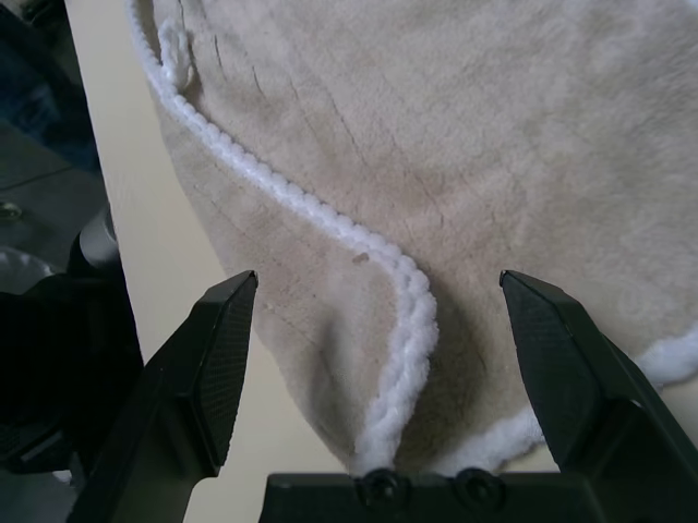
Q: Tell me how far it is between the spot at pixel (675,376) and the spot at pixel (133,302). (in inches) Tell me briefly.
A: ~7.6 in
Q: The spot at pixel (295,104) and the spot at pixel (249,140): distance in inches? Tell me briefly.
A: Best guess: 1.0 in.
Q: How far is the spot at pixel (290,189) from where the picture was taken in inches? Tell me briefly.
A: Close to 6.3 in.
Q: dist the spot at pixel (133,55) to the spot at pixel (666,301) in inches? Tell me briefly.
A: roughly 11.2 in
Q: When you look at this photo, can you tell me which of the two, the spot at pixel (295,104) or the spot at pixel (675,376), is positioned farther away from the camera that took it? Answer in a sentence.
A: That would be the spot at pixel (295,104).
Q: Can you tell how far the spot at pixel (666,301) is from the camera in inches? Answer in a sentence.
A: The spot at pixel (666,301) sits about 4.4 in away.
Q: Identify the one closer to the camera: the spot at pixel (249,140) or the spot at pixel (133,55). Answer in a sentence.
A: The spot at pixel (249,140) sits closer.
